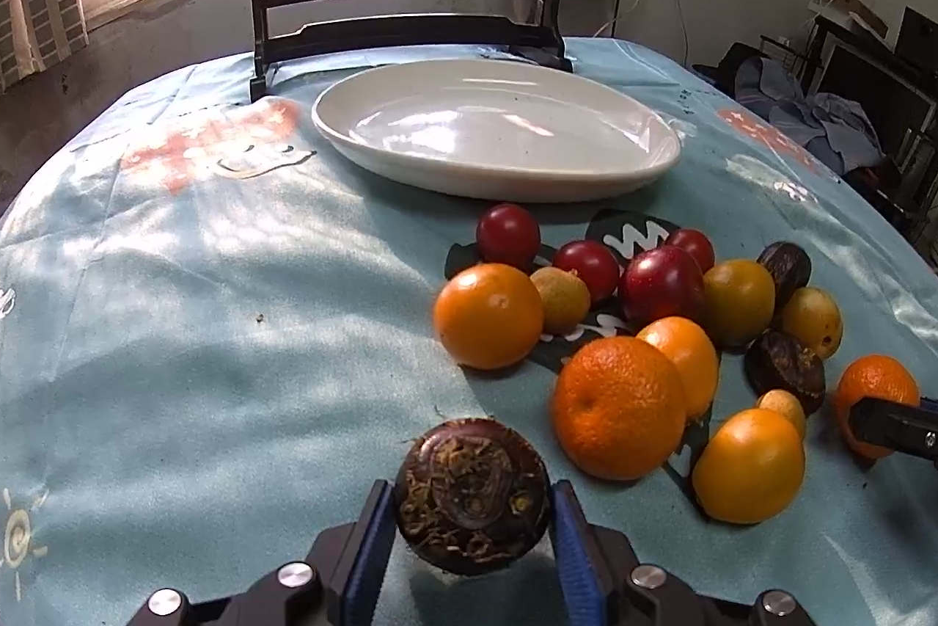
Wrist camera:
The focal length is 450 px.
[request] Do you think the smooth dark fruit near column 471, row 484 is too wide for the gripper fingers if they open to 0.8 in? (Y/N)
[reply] Y.
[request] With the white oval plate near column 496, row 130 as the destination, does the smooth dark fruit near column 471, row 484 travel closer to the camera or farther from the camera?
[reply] Farther.
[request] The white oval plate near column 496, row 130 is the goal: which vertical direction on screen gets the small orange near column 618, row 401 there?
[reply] Up.
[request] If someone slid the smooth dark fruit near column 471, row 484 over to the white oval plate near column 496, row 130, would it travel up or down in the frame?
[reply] Up.
